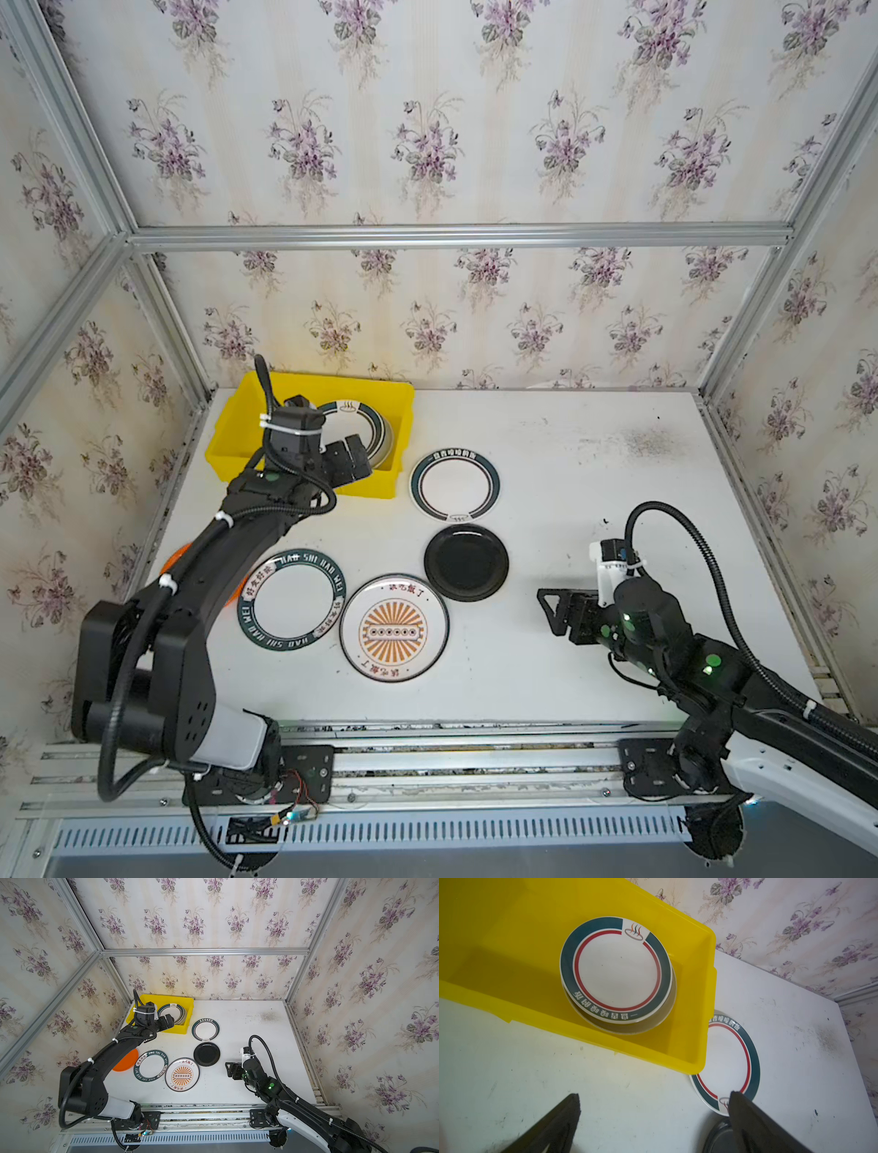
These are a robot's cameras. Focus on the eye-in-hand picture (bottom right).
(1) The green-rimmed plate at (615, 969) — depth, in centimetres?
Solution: 26.5 cm
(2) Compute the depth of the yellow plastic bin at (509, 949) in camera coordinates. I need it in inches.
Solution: 9.6 in
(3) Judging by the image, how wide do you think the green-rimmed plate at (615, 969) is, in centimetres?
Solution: 17.7 cm
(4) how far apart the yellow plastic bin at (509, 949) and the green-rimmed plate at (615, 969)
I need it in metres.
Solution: 0.167 m
